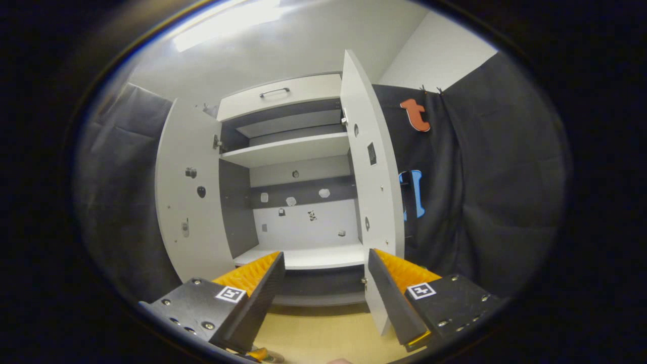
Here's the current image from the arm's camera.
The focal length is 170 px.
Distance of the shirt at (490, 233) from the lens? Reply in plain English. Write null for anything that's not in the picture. null
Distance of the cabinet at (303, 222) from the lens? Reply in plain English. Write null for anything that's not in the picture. The picture puts the cabinet at (303, 222) at a depth of 77.0 cm.
